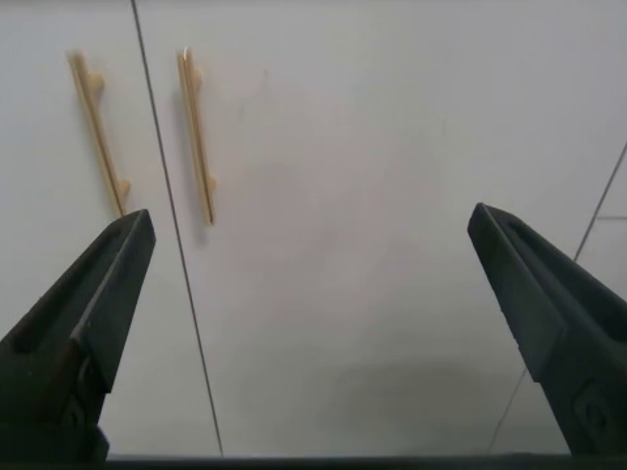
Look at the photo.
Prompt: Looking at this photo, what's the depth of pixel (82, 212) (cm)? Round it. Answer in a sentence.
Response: The distance between the lens and pixel (82, 212) is 39 centimetres.

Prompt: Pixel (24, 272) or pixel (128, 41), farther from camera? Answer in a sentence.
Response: From the camera's viewpoint, the farther of pixel (24, 272) and pixel (128, 41) is pixel (24, 272).

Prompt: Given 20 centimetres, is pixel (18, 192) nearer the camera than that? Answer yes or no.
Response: No

